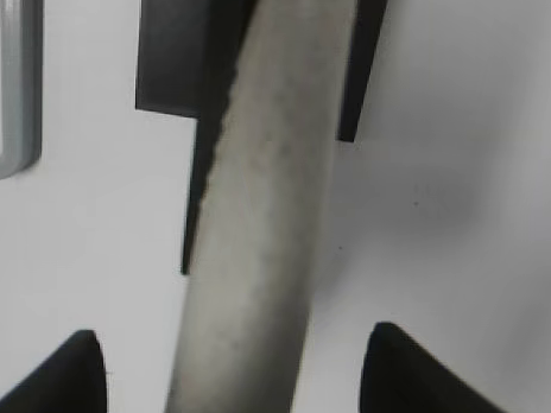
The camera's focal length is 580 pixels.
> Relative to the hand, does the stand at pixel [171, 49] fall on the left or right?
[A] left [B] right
[A] left
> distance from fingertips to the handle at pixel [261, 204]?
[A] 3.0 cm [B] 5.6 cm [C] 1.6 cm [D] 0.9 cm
[B] 5.6 cm
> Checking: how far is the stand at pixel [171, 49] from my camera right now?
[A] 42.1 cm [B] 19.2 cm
[B] 19.2 cm
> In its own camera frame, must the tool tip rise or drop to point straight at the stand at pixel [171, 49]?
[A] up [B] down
[A] up
